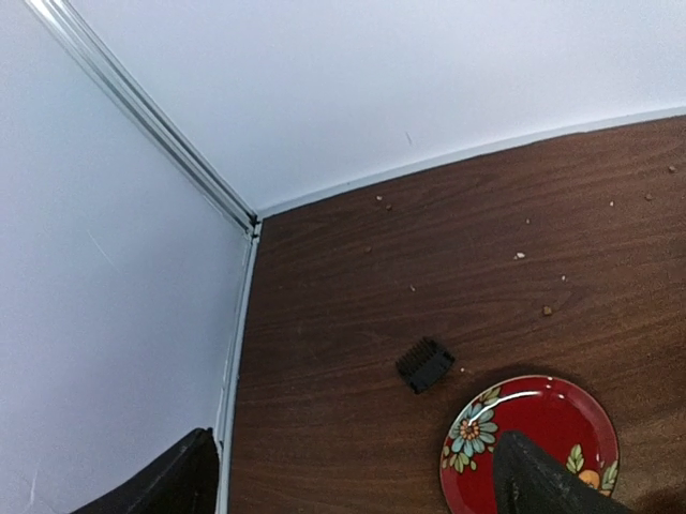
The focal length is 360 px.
Question: From which side should air be blown at the red patterned plate near (553, 411) to move it away from the photo's middle, right or left?
Answer: Left

Question: If the red patterned plate near (553, 411) gets towed away from the middle of the image, which side goes first, right or left?
Answer: Right

